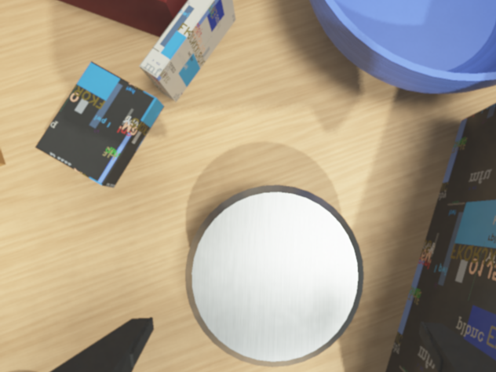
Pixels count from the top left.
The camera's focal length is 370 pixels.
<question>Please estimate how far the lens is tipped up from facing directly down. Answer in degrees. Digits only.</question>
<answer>6</answer>
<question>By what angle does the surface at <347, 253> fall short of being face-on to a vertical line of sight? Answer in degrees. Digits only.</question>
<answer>0</answer>
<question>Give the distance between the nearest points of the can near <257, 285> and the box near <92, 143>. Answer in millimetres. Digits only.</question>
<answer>57</answer>
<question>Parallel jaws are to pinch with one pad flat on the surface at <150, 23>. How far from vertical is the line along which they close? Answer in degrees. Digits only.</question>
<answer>90</answer>
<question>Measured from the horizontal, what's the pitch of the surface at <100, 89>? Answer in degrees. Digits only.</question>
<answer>0</answer>
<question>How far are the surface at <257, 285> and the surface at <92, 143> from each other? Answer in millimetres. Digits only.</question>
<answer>113</answer>
